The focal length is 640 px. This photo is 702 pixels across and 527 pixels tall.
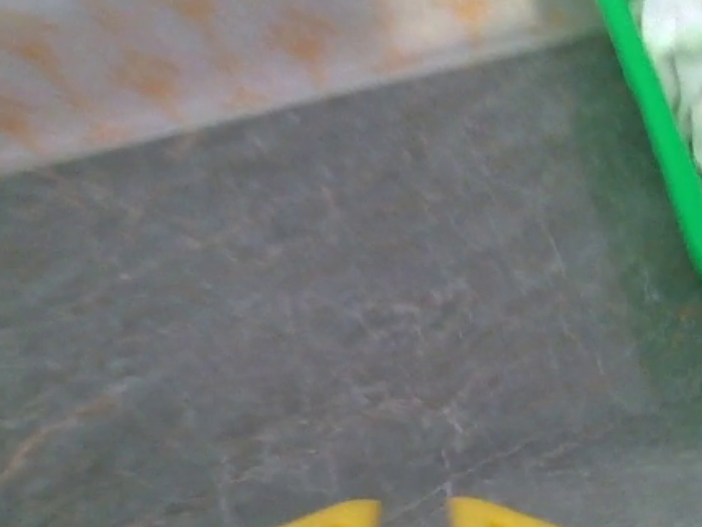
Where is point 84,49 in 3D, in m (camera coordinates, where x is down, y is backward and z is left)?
(-0.176, -0.556, 0.219)

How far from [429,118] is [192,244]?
20.9cm

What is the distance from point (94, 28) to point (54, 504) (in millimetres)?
364

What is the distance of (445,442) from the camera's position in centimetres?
36.5

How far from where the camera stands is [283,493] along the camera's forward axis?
14.89 inches

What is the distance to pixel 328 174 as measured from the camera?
19.88 inches

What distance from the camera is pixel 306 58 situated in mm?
566

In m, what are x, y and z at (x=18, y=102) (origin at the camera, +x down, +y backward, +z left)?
(-0.142, -0.599, 0.292)

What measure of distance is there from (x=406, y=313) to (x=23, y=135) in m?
0.428

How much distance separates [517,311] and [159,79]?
0.380 m

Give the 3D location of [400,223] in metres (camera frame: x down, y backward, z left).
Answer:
(-0.028, -0.459, -0.036)

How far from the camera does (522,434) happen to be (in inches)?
13.94

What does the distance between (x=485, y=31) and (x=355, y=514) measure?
0.527m

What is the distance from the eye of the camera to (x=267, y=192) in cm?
51.2

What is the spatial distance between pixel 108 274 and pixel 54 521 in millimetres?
184

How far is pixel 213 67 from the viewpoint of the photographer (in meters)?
0.573

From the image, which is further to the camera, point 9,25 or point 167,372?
point 9,25

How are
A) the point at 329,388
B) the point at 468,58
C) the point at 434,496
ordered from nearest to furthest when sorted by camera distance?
the point at 434,496 → the point at 329,388 → the point at 468,58

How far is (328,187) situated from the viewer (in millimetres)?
497

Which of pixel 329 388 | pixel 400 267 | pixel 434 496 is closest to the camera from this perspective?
pixel 434 496

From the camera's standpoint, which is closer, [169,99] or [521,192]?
[521,192]

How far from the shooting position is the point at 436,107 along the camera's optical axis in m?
0.510

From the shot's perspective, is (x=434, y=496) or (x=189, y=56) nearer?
(x=434, y=496)
